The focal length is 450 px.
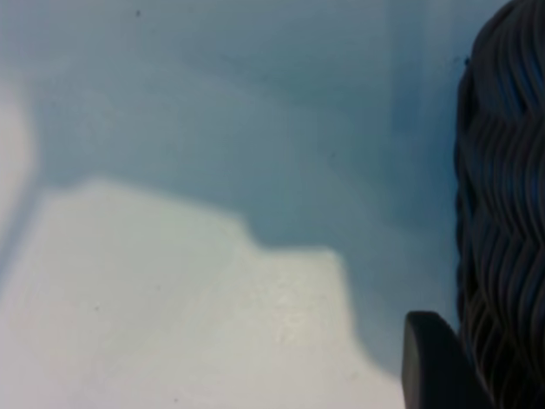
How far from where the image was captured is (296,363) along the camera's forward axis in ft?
0.39

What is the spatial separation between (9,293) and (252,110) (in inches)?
2.90

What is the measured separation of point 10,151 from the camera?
102 millimetres

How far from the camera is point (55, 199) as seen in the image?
10.5 cm

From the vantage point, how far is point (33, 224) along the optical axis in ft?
0.35

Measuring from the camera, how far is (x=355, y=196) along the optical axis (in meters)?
0.11

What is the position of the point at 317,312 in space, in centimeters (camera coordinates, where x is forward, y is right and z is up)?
(11.5, 1.1, -2.7)

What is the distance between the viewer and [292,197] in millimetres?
105

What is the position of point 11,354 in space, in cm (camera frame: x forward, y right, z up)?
(11.5, -6.5, -3.8)

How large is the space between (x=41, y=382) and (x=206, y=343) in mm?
44

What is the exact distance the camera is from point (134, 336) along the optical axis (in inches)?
4.54

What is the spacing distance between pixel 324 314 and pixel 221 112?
5.6 cm

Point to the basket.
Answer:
[506,214]

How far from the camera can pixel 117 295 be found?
112 mm

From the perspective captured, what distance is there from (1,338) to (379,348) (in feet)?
0.31
